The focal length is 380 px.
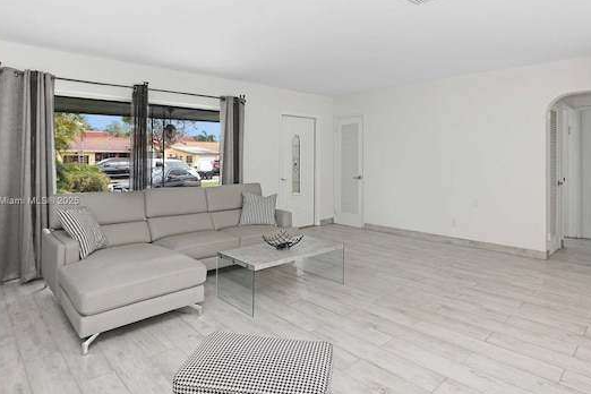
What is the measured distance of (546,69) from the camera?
473 cm

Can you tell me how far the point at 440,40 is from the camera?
385 cm

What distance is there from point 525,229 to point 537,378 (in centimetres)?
332

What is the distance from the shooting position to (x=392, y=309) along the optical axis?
3.18 meters

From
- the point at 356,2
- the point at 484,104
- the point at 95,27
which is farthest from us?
the point at 484,104

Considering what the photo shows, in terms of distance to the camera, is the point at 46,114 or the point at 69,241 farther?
the point at 46,114

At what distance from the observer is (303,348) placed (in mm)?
1772

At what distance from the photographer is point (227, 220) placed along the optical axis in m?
4.69

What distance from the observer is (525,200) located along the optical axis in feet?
16.4

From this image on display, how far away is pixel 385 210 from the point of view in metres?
6.59

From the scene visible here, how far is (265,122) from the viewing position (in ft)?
20.4

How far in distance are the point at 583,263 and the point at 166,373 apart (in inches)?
191

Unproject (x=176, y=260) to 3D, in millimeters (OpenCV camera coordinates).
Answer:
(-936, 502, 3007)

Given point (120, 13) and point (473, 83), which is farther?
point (473, 83)

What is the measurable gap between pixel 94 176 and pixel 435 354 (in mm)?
4146

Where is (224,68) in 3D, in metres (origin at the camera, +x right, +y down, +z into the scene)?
(-0.91, -1.66, 4.99)

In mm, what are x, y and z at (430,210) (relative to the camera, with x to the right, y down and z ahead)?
(2109, 204, 5972)

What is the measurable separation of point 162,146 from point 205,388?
4.12 m

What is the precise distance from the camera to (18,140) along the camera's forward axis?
3909mm

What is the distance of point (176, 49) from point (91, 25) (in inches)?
35.6

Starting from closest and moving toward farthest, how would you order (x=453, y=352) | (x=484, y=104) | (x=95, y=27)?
1. (x=453, y=352)
2. (x=95, y=27)
3. (x=484, y=104)

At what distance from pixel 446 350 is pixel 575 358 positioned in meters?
0.77

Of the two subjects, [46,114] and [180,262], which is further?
[46,114]
